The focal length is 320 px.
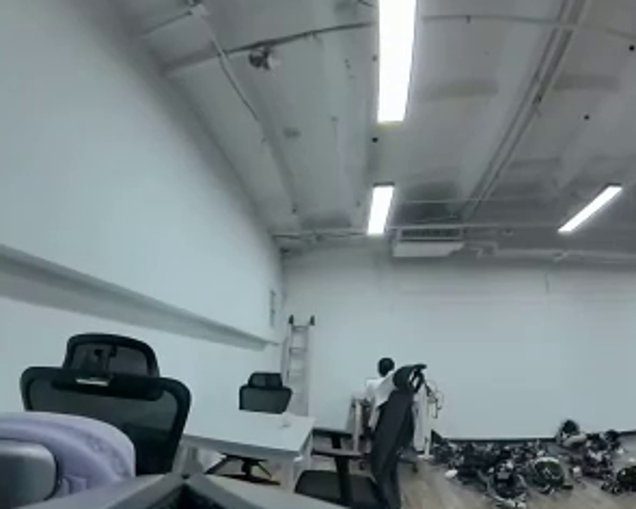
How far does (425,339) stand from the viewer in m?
5.017

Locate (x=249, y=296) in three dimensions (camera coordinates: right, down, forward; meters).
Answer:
(-0.756, 0.465, 3.607)

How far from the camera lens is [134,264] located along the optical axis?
5.003 ft

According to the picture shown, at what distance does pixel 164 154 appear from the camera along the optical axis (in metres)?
1.976

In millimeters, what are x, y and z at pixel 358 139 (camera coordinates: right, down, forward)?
(453, -1183, 3527)

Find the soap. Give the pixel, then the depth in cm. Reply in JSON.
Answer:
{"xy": [91, 447], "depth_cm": 9.0}

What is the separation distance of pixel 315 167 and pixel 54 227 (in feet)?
10.369

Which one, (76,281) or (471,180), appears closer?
(76,281)

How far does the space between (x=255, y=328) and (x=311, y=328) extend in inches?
64.80

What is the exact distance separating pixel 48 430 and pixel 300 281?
18.260ft

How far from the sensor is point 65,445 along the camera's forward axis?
0.081m

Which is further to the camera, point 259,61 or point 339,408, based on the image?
point 339,408

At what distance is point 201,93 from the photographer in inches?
96.40

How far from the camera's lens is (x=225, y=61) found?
1998 millimetres

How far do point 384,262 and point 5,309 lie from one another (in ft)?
17.246

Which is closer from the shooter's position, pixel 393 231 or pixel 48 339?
pixel 48 339

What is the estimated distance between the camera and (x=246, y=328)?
3468 mm

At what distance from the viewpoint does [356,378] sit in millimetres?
4918
